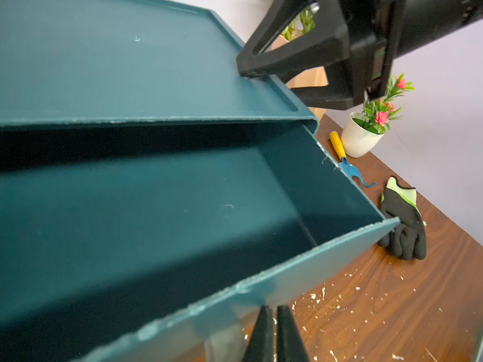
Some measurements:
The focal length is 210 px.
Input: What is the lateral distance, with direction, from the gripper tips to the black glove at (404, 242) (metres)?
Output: 0.25 right
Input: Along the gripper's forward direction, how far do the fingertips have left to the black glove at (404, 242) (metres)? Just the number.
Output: 0.25
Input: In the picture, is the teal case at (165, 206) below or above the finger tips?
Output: above
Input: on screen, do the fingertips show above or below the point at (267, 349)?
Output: above
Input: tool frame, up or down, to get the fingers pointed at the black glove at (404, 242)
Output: down
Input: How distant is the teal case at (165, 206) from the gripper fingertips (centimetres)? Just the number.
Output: 9
